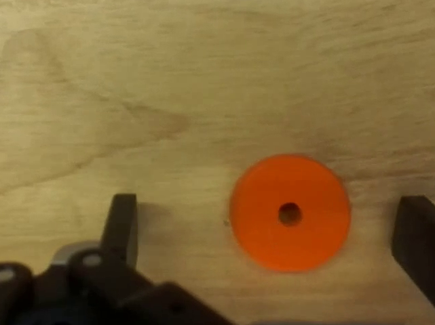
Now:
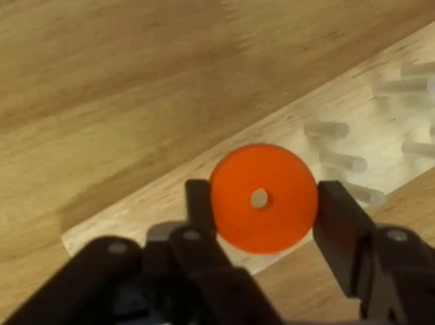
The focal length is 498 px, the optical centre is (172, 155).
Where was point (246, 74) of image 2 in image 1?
out of view
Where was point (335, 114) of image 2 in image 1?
out of view
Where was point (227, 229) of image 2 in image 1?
moved
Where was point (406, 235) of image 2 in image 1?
on the gripper
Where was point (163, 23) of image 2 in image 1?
out of view
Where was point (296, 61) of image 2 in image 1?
out of view
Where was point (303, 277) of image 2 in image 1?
out of view
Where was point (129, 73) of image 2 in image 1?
out of view
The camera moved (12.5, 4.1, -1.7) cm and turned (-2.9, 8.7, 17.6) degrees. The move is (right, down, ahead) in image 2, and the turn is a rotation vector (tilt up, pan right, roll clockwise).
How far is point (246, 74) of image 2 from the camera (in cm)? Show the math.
Same point in image 1: out of view, so can't triangulate
Depth ≈ 20.6 cm
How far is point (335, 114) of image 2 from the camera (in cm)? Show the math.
Same point in image 1: out of view, so can't triangulate
Depth ≈ 20.2 cm
